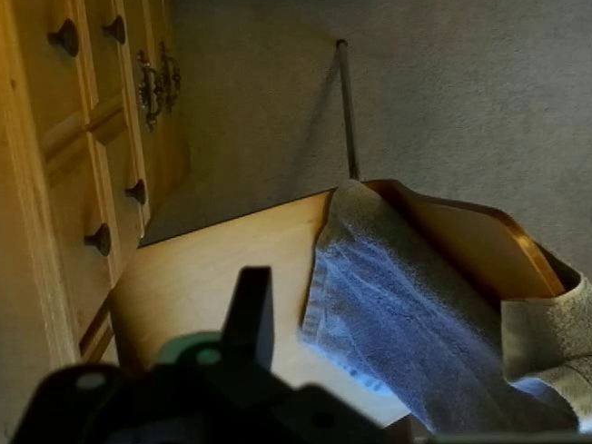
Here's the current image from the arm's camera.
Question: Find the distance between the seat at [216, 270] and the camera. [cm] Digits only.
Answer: 91

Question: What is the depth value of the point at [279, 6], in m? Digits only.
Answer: 1.15

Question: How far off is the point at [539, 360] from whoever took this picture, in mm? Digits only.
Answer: 518

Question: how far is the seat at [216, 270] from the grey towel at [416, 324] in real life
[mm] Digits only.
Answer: 290

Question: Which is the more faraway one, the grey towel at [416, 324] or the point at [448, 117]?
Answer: point at [448, 117]

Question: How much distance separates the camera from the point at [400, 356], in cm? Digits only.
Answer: 83

